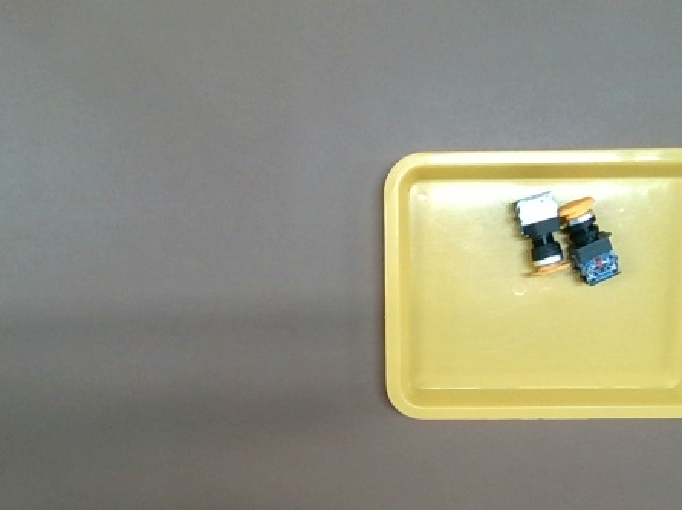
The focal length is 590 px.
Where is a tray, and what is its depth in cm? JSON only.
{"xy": [549, 341], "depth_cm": 61.4}
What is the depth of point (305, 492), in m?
0.660
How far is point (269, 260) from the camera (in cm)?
61.0
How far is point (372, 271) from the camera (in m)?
0.607
